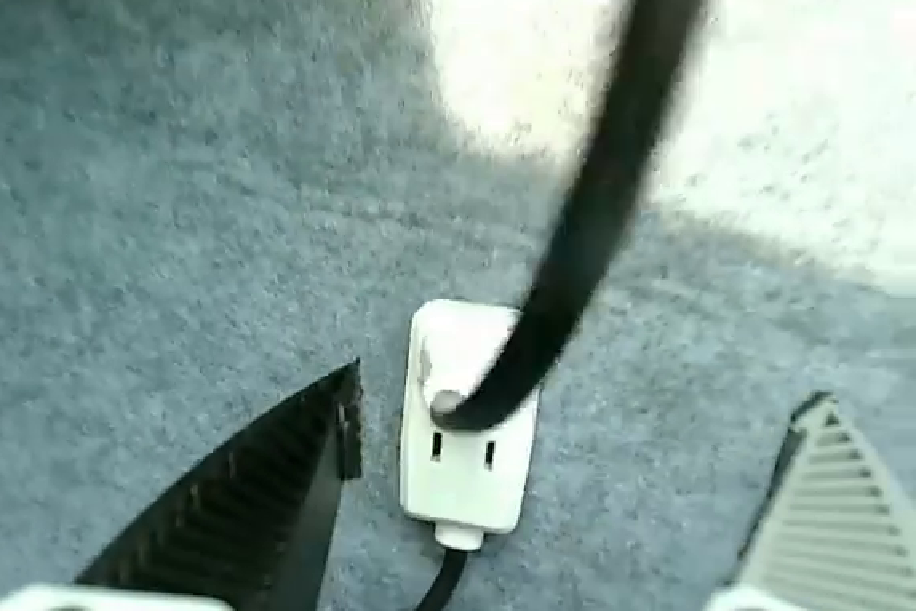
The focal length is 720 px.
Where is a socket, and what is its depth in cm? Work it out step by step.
Position in the image: (467, 453)
Edge pixels: (457, 550), (480, 304)
Size in the image = sqrt((480 - 457)**2 + (550 - 304)**2) = 247 px
True size ~ 5.9 cm
Depth = focal length * true size / size in the image = 720 * 5.9 / 247 = 17.2 cm
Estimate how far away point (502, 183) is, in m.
0.168
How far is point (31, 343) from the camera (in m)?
0.205
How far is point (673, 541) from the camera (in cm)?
16.8
